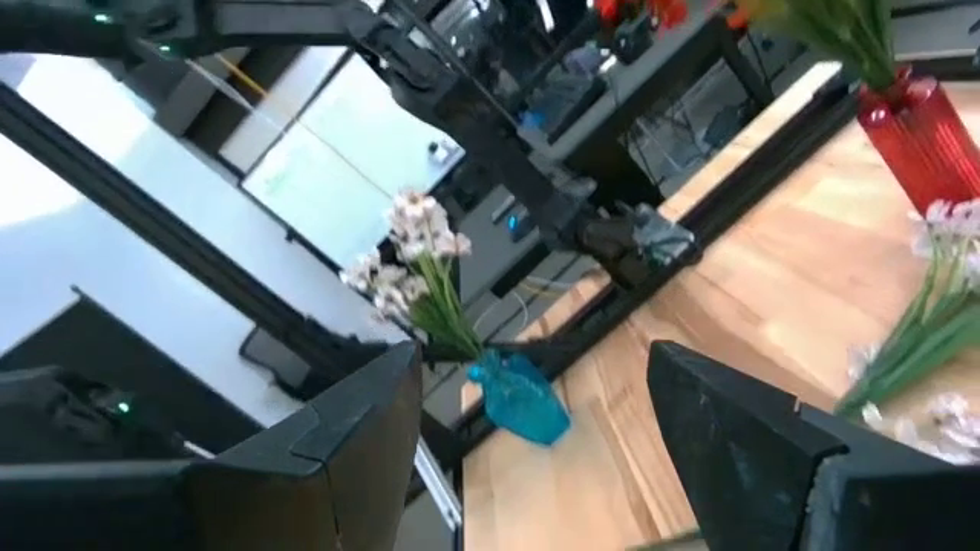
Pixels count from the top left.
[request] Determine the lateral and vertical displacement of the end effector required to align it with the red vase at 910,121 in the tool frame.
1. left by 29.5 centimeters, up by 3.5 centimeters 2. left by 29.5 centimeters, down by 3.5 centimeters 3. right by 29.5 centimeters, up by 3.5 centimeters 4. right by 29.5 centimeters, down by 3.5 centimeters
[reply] 3.
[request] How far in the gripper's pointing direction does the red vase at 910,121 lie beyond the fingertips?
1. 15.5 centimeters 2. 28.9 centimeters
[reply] 2.
